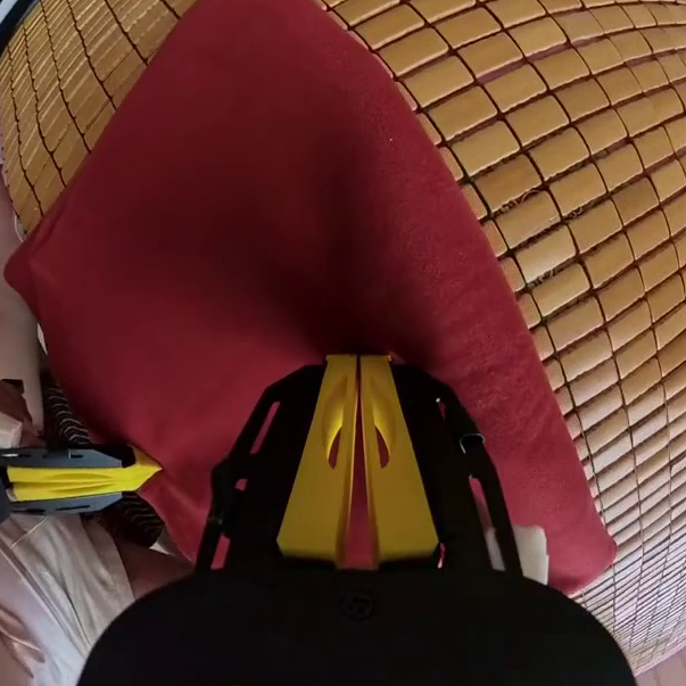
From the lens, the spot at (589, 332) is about 13 cm away.
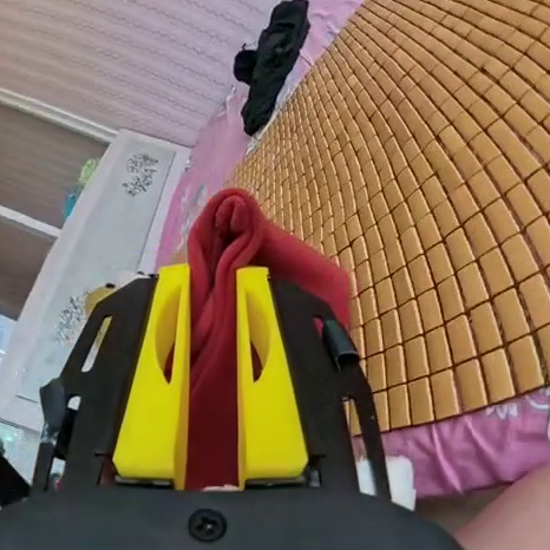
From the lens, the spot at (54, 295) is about 133 cm away.
